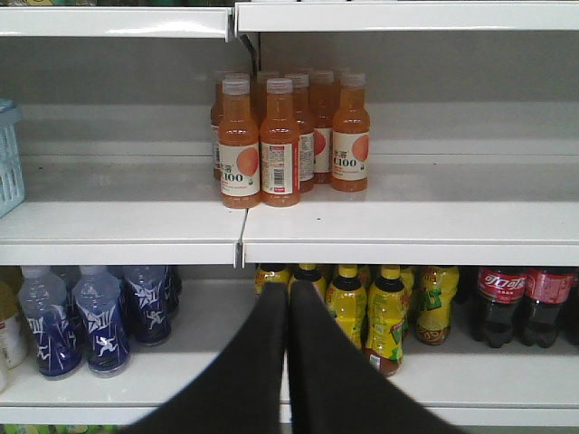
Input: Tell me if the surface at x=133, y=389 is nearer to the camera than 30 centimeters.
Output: No.
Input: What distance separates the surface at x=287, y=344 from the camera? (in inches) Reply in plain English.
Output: The distance between the lens and the surface at x=287, y=344 is 4.0 inches.
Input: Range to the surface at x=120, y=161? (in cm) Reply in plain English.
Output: From the lens, the surface at x=120, y=161 is about 92.4 centimeters away.
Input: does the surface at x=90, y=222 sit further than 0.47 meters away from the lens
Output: Yes.
